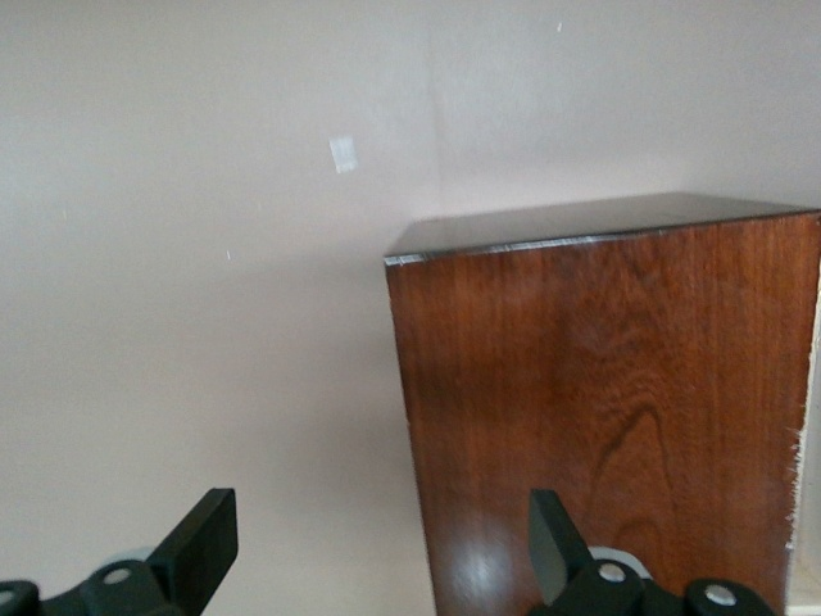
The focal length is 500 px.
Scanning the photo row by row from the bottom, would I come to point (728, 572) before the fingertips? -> yes
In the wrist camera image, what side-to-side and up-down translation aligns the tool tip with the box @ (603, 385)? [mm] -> right by 131 / up by 3
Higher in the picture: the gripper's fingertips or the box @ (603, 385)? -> the box @ (603, 385)
